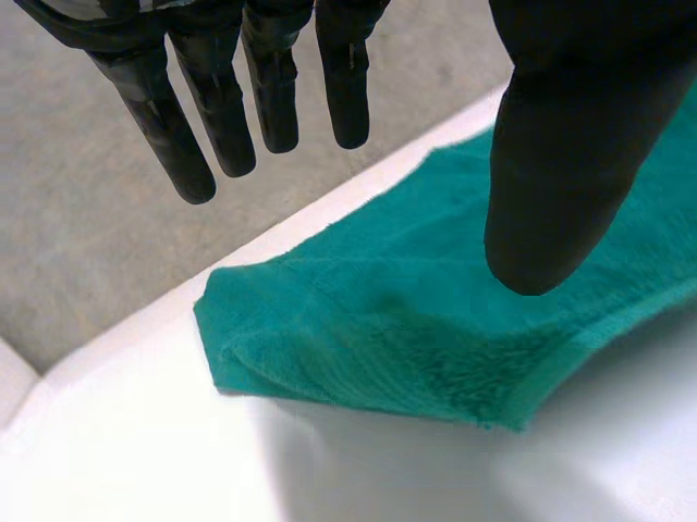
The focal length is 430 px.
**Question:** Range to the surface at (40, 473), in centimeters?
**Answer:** I'd estimate 32.9 centimeters.

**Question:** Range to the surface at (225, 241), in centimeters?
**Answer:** I'd estimate 66.3 centimeters.

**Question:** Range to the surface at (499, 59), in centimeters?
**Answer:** I'd estimate 75.4 centimeters.

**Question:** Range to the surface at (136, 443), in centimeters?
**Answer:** I'd estimate 29.3 centimeters.

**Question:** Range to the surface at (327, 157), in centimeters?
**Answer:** I'd estimate 68.9 centimeters.

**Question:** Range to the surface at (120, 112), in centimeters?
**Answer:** I'd estimate 57.5 centimeters.

